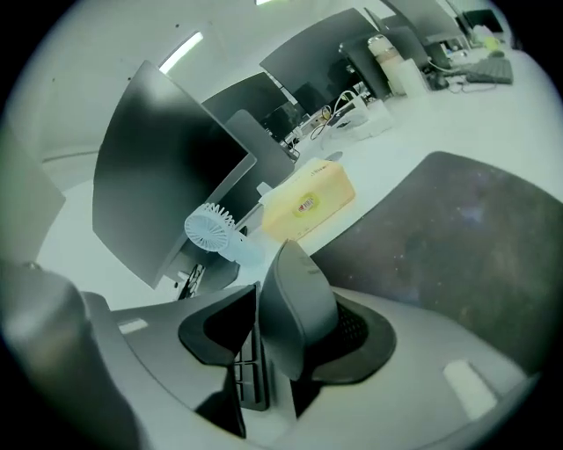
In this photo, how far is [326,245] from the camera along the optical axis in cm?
14.0

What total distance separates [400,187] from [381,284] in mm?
105

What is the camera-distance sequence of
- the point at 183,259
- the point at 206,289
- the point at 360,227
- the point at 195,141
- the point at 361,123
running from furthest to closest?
the point at 183,259 > the point at 206,289 > the point at 361,123 > the point at 195,141 > the point at 360,227

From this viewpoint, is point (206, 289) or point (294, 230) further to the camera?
point (206, 289)

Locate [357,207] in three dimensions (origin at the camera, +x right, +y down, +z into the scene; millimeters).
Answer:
(87, -17, 143)

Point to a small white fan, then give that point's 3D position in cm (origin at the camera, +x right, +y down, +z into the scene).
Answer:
(211, 230), at (-10.1, 1.2, 17.3)

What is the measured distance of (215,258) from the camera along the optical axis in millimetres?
353

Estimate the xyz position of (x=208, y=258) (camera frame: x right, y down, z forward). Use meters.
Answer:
(-0.219, 0.108, 0.355)

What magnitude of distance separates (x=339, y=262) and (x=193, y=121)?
26.7 centimetres

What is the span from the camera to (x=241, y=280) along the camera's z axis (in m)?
0.215

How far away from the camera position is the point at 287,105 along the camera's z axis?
0.558 meters

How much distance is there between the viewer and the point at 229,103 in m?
0.444

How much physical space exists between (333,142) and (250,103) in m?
0.459

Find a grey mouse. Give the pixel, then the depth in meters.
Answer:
(294, 308), 0.066 meters

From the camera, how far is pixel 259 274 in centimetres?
19.2

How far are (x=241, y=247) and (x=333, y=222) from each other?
0.136 metres

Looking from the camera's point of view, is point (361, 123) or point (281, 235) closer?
point (281, 235)

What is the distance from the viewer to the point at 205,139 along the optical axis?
6.40 inches

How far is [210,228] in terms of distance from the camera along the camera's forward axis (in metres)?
0.171
